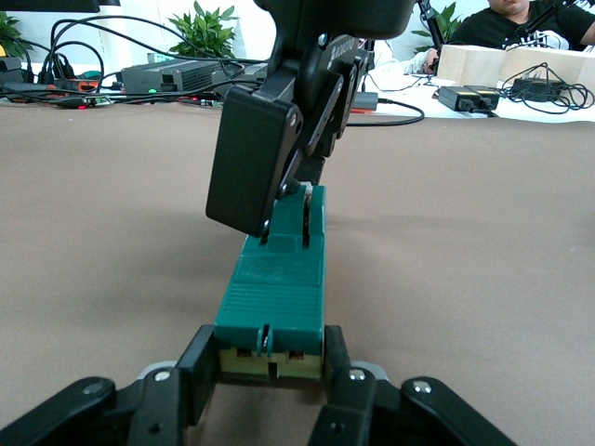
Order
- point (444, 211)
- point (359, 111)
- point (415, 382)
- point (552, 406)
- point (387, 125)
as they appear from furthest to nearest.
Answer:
point (359, 111)
point (387, 125)
point (444, 211)
point (552, 406)
point (415, 382)

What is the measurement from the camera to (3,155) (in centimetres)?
39.4

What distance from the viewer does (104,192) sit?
313 millimetres

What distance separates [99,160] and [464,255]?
36.9 centimetres

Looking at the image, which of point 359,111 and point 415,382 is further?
point 359,111

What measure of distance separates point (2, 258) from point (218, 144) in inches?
6.99

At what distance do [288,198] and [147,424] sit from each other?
136mm

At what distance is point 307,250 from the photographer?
0.184 m

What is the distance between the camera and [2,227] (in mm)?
259

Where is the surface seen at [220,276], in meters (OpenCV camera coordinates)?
(-0.047, 0.029, 0.213)

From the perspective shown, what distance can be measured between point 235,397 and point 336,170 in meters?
0.266

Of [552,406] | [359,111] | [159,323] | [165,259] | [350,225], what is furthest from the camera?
[359,111]

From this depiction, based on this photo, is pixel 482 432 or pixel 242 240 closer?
pixel 482 432

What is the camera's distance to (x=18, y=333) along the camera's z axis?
172 millimetres

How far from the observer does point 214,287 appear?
8.03 inches

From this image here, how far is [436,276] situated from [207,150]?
0.304m

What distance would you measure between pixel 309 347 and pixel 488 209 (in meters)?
0.225

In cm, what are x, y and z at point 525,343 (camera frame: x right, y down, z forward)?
(10.8, 5.6, 17.1)

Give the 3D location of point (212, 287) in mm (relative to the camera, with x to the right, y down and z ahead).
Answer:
(-50, 34, 204)

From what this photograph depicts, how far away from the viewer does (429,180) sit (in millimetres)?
350

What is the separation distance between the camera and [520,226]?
27.1 cm

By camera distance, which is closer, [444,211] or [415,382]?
[415,382]

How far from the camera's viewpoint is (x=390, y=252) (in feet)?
0.781
